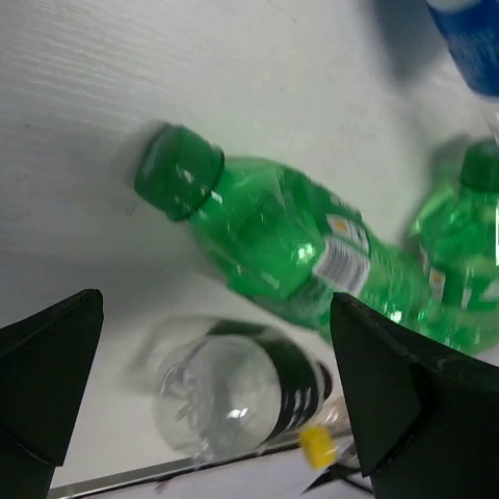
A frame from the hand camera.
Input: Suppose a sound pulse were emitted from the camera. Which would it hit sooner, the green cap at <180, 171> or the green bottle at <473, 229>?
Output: The green cap
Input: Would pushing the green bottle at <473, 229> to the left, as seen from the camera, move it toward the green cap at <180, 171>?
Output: Yes
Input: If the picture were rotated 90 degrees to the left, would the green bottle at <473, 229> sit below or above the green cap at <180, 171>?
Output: Above
